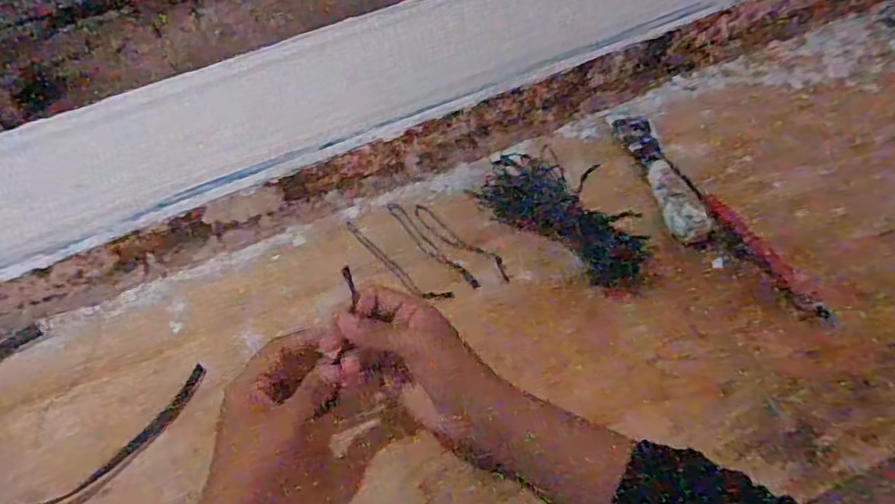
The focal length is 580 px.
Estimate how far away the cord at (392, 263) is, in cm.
51.8
